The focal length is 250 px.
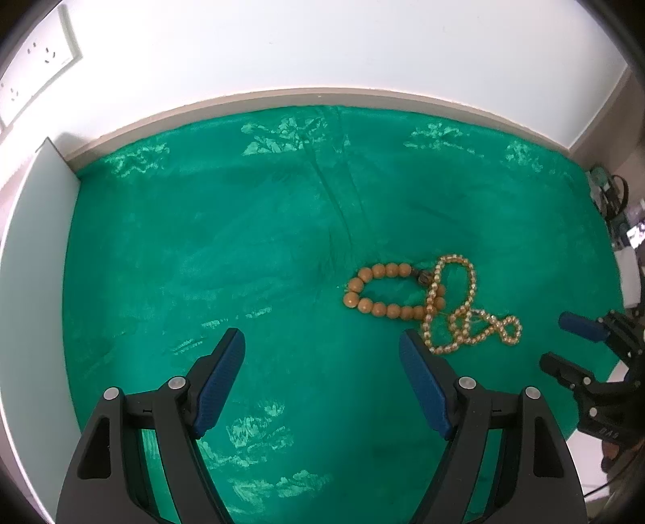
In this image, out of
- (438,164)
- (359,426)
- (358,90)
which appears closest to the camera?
(359,426)

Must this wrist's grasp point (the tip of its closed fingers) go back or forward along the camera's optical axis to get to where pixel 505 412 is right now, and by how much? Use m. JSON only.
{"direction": "back", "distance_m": 0.074}

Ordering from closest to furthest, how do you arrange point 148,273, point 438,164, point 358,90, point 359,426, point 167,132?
1. point 359,426
2. point 148,273
3. point 167,132
4. point 358,90
5. point 438,164

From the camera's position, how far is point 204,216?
205mm

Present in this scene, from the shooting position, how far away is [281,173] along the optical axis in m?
0.23

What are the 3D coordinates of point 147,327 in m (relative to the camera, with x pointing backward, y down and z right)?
(-0.164, 0.050, -0.142)

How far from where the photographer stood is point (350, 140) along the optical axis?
0.24m

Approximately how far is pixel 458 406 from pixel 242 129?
10.88 inches

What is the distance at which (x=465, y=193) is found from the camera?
24.6 centimetres

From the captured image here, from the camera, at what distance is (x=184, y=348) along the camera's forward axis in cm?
16.3

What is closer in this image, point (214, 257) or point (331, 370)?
point (331, 370)

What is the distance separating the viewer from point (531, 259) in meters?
0.23

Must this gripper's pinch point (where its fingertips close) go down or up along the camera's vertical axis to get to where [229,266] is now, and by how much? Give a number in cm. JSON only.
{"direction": "up", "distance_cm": 3.5}

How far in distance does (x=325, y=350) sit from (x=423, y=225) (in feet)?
0.48

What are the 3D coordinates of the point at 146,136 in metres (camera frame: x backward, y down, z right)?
(-0.204, -0.149, -0.199)

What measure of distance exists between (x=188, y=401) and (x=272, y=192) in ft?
0.63

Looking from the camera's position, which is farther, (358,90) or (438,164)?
(438,164)

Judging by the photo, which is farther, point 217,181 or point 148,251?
point 217,181

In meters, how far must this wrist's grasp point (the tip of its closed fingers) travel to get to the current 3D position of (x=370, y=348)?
0.07

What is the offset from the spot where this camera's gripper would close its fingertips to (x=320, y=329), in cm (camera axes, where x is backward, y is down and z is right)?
(-4.8, 1.1, 0.0)

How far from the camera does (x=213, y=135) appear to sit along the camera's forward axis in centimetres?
21.8

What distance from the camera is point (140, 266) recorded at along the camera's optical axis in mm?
182

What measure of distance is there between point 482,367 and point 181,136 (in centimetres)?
37.9

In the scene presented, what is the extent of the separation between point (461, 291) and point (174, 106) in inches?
13.90

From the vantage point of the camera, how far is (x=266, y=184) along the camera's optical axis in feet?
0.73

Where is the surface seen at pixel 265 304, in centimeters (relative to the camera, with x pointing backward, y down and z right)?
(-18.2, 2.9, -4.1)

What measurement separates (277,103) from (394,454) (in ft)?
1.13
